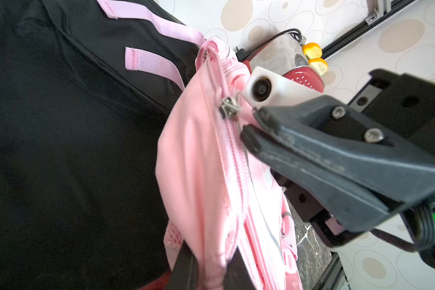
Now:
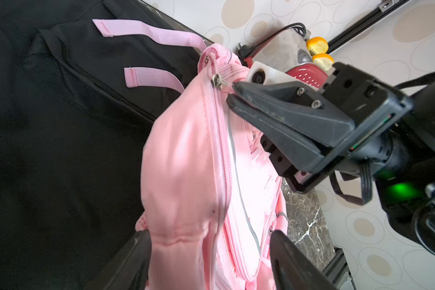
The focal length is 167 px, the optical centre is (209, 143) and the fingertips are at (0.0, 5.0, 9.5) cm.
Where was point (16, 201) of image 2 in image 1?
[6, 179]
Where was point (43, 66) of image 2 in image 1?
[38, 35]
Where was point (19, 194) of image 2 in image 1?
[10, 172]
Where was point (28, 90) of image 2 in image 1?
[21, 57]
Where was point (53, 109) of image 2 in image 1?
[49, 82]
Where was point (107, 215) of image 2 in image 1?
[109, 204]
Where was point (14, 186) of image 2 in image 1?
[3, 162]
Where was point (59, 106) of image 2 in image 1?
[55, 79]
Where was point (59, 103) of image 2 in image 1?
[56, 76]
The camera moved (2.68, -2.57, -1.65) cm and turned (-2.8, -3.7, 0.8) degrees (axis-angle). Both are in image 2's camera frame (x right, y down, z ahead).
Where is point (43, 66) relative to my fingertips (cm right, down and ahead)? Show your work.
In image 1: (38, 35)
Lens distortion: small
Corrected for the turn = (38, 35) rotated by (2.8, 3.7, -0.8) degrees = (52, 33)
Parallax in y = 33 - 66 = -33 px
Pixels from centre = 33 - 143 = -110 px
Depth = (focal length × move down - pixels from centre × move ahead) / parallax = (167 × (-2.57) - (-110) × (-1.65)) / (-33) = (-429.19 - 181.5) / (-33) = -610.69 / (-33) = 18.5 cm
Right of the camera ≈ -18.4 cm
Down from the camera ≈ -7.9 cm
From the fingertips = (right, down, depth) - fingertips = (-18.4, -7.9, 18.5) - (0.0, 5.0, 9.5) = (-18.4, -12.9, 9.0) cm
Between the fingers? no
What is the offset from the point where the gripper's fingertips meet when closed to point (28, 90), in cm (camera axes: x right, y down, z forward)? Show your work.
In image 1: (21, 57)
Lens distortion: small
Corrected for the turn = (21, 57) rotated by (2.8, 3.7, -0.8) degrees = (38, 55)
Parallax in y = 55 - 90 = -35 px
Pixels from centre = 55 - 143 = -88 px
Depth = (focal length × move down - pixels from centre × move ahead) / parallax = (167 × (-2.57) - (-88) × (-1.65)) / (-35) = (-429.19 - 145.2) / (-35) = -574.39 / (-35) = 16.4 cm
Right of the camera ≈ -17.8 cm
Down from the camera ≈ -4.9 cm
From the fingertips = (right, down, depth) - fingertips = (-17.8, -4.9, 16.4) - (0.0, 5.0, 9.5) = (-17.8, -9.9, 6.9) cm
Between the fingers? no
